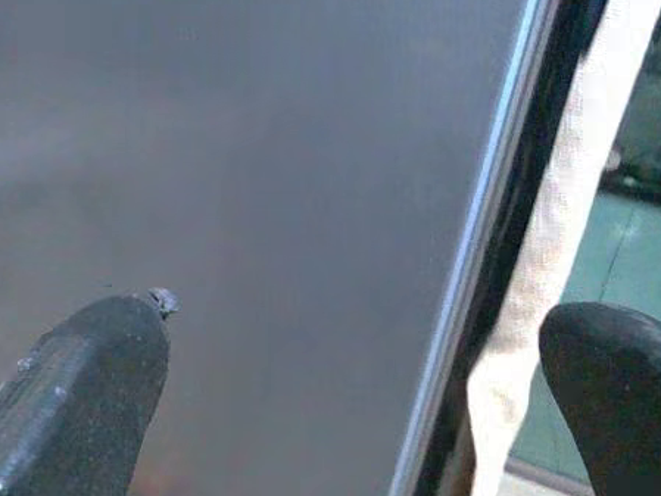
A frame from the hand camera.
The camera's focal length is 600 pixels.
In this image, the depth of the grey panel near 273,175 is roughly 30.1 cm.
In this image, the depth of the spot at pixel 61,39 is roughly 32.1 cm.
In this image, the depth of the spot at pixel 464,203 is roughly 27.7 cm.
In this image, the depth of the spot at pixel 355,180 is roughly 28.9 cm.
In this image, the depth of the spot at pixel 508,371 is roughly 30.4 cm.
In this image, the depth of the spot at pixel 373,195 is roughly 28.8 cm.
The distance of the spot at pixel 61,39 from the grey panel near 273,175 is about 14.3 cm.
